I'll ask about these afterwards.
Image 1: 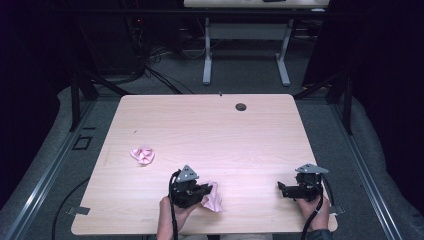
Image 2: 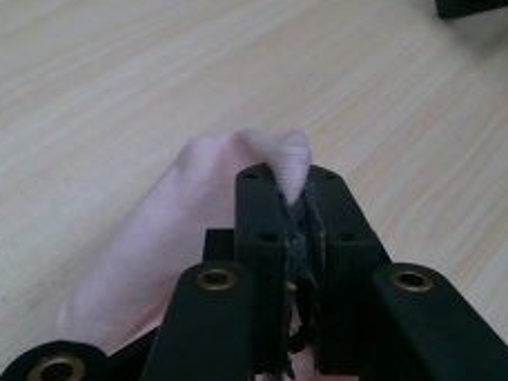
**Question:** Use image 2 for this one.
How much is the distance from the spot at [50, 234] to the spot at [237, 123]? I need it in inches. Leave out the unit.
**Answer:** 3.5

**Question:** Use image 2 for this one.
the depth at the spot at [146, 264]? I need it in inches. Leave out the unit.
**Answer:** 6.3

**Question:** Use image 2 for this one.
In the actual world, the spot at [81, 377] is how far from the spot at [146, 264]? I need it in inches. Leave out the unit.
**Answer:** 4.0

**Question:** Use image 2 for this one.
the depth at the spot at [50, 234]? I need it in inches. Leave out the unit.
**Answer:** 6.4

